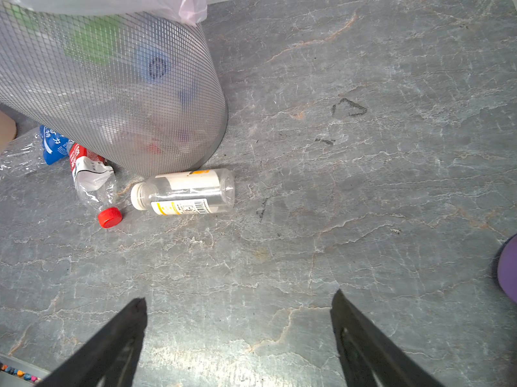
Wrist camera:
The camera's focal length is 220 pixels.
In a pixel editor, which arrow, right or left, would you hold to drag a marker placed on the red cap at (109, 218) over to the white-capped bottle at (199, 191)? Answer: right
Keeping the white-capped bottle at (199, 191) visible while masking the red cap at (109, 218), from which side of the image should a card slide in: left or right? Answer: left
